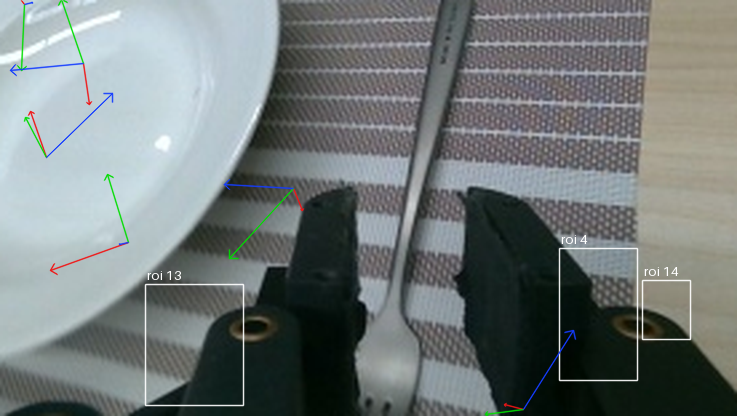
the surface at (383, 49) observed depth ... 23.2 cm
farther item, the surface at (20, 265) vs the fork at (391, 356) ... The surface at (20, 265)
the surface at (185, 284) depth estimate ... 21.5 cm
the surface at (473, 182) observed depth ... 19.5 cm
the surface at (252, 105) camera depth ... 19.2 cm
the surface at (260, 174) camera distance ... 22.5 cm
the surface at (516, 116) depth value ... 20.1 cm
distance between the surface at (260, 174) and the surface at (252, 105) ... 3.9 cm
